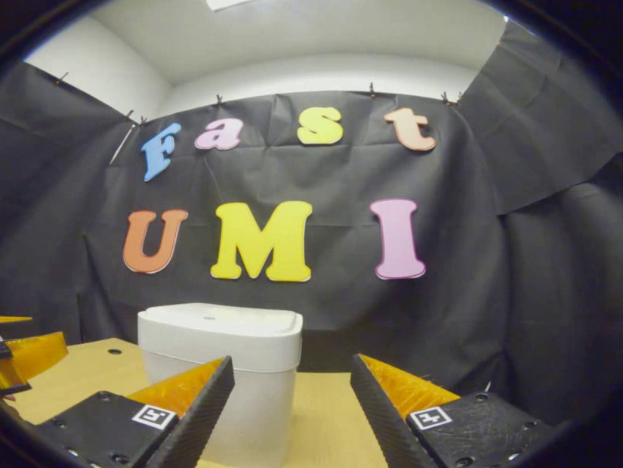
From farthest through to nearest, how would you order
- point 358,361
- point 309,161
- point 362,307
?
point 309,161
point 362,307
point 358,361

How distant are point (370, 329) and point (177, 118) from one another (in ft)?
4.983

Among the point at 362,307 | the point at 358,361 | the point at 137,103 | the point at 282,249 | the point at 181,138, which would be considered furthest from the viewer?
the point at 137,103

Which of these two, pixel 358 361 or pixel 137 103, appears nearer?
pixel 358 361

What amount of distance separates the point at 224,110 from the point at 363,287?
1.169 m

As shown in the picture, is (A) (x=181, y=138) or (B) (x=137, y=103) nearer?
(A) (x=181, y=138)

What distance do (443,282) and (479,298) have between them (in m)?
0.165

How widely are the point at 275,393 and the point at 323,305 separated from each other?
1.749 feet

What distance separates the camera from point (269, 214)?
84.1 centimetres

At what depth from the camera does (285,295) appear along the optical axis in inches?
29.77

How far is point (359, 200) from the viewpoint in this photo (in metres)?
0.835

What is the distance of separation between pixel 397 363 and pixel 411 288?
0.297 meters

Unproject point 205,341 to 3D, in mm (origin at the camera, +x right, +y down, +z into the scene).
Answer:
(-109, 123, 206)

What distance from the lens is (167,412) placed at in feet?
0.182

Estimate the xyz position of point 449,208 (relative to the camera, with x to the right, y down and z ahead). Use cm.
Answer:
(49.5, -11.5, 76.0)

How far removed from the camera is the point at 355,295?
2.381ft

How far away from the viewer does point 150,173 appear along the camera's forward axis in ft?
3.141

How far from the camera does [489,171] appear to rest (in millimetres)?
728

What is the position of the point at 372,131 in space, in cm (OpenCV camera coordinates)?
(26.2, -49.7, 91.5)

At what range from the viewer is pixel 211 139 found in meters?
0.988

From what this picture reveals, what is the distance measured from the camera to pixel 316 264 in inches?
30.74

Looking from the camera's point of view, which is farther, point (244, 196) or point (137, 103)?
point (137, 103)

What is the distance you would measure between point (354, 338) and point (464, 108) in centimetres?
121.2
